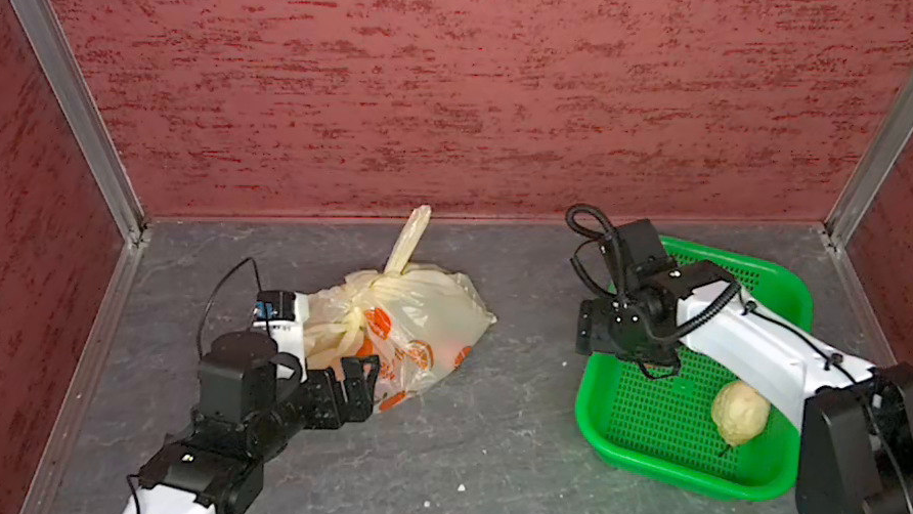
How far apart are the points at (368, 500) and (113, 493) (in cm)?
32.6
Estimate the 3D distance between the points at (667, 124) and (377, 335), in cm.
54.6
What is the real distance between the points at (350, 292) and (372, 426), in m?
0.181
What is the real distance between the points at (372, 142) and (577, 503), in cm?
60.8
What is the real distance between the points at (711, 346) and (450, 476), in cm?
41.5
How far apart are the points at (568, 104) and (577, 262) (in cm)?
36.4
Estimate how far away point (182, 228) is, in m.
1.237
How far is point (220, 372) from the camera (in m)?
0.614
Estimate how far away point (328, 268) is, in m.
1.185
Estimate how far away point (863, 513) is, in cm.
52.6
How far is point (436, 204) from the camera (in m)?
1.248
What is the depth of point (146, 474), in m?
0.587
